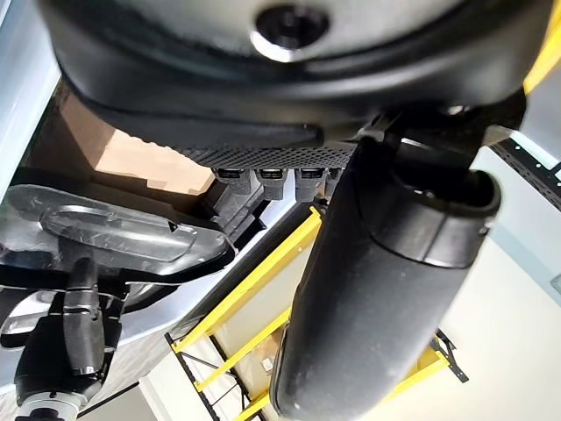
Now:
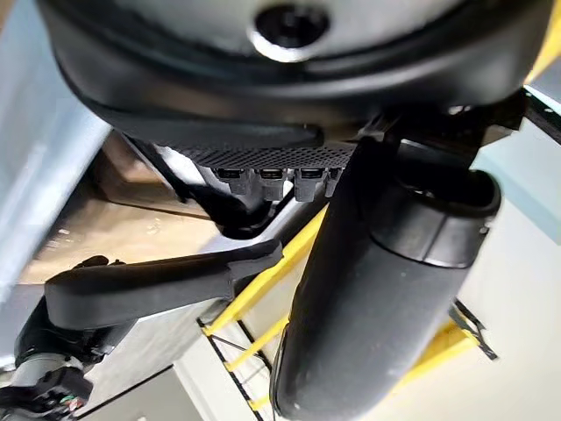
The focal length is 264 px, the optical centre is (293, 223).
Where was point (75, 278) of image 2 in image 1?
moved
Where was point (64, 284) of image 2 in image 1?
moved
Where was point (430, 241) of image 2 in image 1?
on the gripper
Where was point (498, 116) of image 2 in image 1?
on the gripper
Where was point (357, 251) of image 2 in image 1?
on the gripper
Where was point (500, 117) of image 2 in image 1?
on the gripper
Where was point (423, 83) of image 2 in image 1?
on the gripper
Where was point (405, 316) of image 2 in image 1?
on the gripper
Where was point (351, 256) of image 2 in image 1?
on the gripper
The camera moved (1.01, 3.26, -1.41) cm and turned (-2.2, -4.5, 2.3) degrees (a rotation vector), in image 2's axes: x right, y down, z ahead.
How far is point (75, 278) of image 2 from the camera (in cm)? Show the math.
Match in image 1: it moved, so can't triangulate
Estimated depth ≈ 23.7 cm
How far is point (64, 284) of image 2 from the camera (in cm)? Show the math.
Match in image 1: it moved, so can't triangulate
Estimated depth ≈ 23.0 cm
